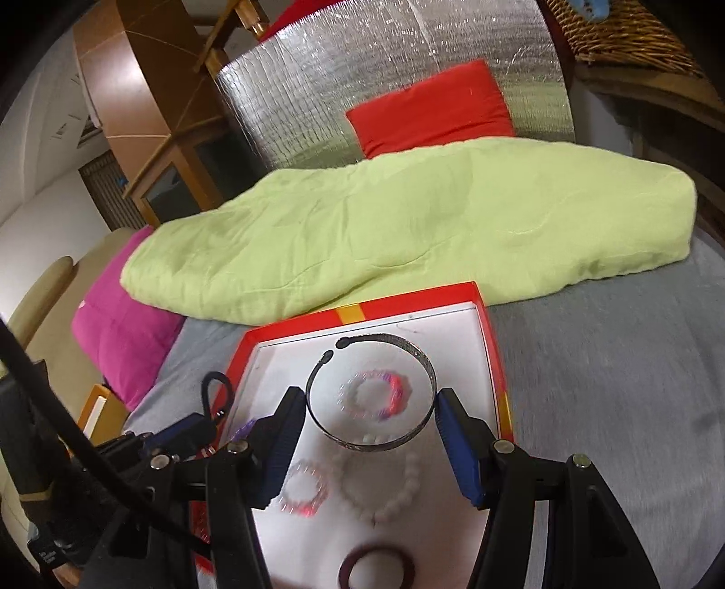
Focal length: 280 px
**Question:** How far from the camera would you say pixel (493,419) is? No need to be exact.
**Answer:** 17 cm

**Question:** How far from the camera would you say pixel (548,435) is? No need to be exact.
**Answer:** 15 cm

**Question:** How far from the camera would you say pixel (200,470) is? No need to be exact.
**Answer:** 7 cm

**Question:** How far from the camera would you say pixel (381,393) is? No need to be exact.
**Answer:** 22 cm

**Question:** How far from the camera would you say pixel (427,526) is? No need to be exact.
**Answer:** 13 cm

